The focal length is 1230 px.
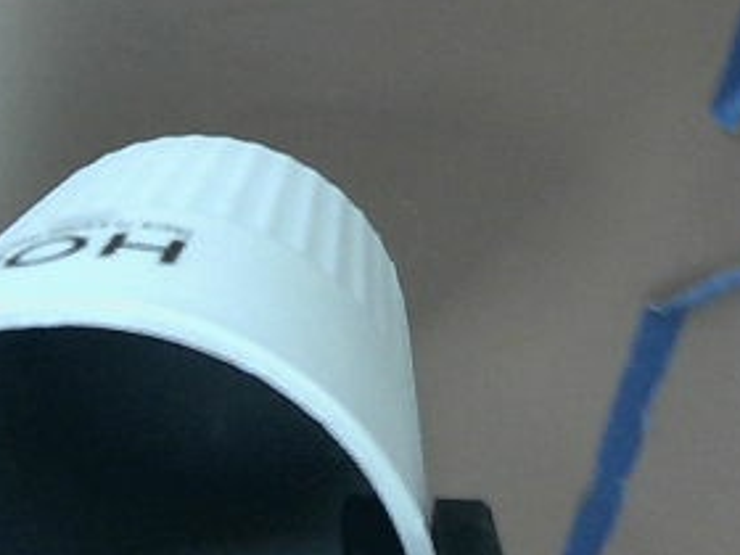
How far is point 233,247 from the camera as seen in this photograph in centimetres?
15.7

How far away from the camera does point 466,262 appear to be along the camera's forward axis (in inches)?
10.67

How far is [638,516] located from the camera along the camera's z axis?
29.1cm

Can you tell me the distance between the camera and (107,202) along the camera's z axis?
0.561ft

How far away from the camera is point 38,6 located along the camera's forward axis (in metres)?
0.25

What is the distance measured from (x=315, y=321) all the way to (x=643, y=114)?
13.7 centimetres

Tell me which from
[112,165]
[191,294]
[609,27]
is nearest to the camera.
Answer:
[191,294]

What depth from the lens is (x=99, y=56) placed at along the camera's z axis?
0.25 m

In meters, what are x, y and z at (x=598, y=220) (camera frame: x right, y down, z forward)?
(0.050, -0.013, 0.270)

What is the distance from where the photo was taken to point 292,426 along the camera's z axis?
0.24 m

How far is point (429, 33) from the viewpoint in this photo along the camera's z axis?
0.837ft

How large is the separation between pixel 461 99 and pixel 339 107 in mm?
26

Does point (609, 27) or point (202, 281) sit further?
point (609, 27)

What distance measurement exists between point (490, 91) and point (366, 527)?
5.12 inches

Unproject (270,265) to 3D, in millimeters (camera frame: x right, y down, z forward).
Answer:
(-13, -2, 156)

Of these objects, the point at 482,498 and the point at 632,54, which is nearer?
the point at 632,54

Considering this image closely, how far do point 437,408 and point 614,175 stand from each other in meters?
0.07

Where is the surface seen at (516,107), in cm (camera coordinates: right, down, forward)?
(3.1, -3.6, 26.1)

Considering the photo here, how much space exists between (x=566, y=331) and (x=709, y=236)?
37mm

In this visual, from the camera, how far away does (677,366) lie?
281 millimetres

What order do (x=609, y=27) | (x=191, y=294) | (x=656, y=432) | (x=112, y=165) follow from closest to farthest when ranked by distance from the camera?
(x=191, y=294) < (x=112, y=165) < (x=609, y=27) < (x=656, y=432)

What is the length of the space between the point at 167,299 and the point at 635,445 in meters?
0.17
